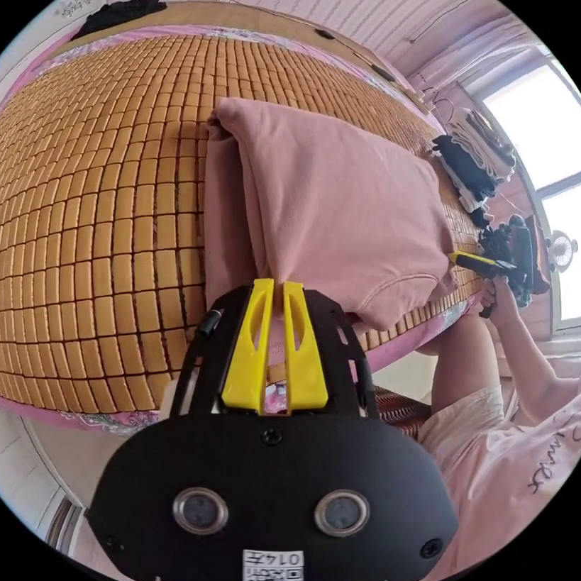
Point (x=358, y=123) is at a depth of 35.8 centimetres.
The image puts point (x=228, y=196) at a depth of 18.4 centimetres.
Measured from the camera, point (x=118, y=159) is 15.9 centimetres away.
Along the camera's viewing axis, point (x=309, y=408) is 6.3 centimetres out.
